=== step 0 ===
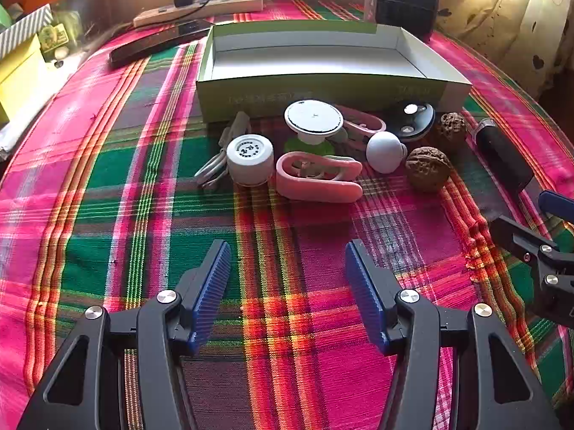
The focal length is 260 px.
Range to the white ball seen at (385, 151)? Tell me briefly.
The white ball seen at (385, 151) lies at roughly 148 mm from the camera.
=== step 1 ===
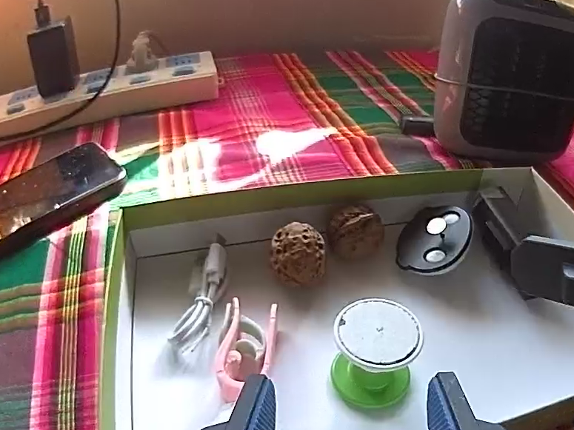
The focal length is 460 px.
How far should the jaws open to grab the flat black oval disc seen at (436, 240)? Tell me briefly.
Measured across, the flat black oval disc seen at (436, 240) comes to 38 mm.
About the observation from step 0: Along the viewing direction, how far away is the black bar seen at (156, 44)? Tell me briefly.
The black bar seen at (156, 44) lies at roughly 285 mm from the camera.
